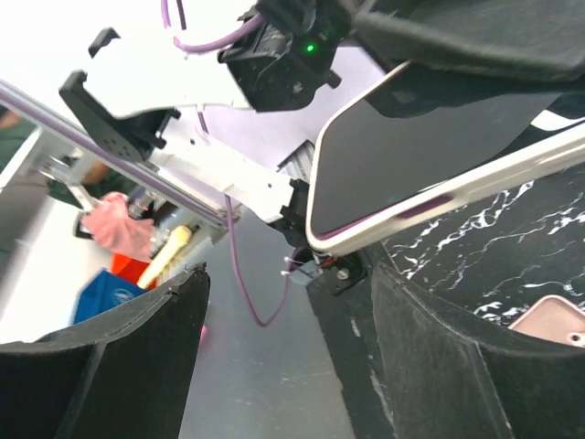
Which side would I find the beige case at <553, 319> on relative to my fingers, left or right?
right
Which side would I find the phone at <431, 142> on relative to my fingers, left or right?
right
how far ahead of the gripper tips is the beige case at <553, 319> along its axis
approx. 8.0 centimetres
